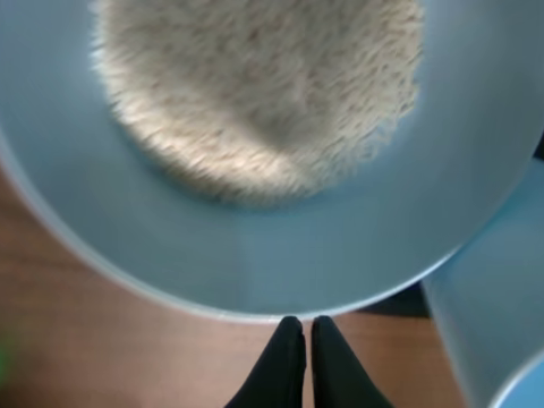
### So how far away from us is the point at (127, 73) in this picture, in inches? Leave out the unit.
4.1

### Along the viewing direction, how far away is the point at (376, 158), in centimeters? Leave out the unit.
12.3

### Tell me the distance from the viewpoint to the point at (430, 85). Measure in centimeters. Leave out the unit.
10.9

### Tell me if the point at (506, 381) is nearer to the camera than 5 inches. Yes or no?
yes

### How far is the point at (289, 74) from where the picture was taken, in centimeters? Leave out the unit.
11.0

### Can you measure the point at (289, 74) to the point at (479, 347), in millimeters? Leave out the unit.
89

